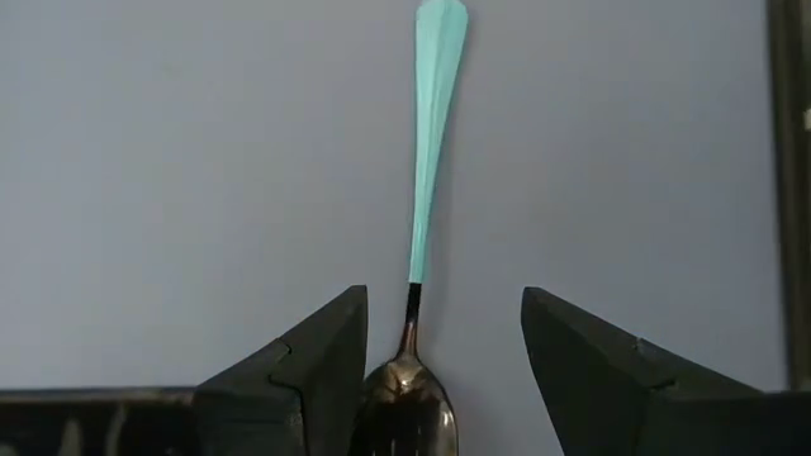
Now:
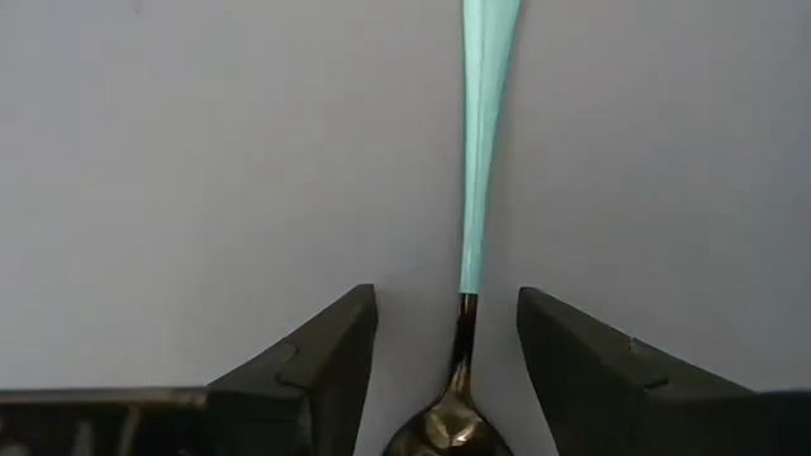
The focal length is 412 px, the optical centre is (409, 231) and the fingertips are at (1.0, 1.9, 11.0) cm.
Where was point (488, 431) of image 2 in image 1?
[429, 377]
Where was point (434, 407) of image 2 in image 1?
[391, 360]
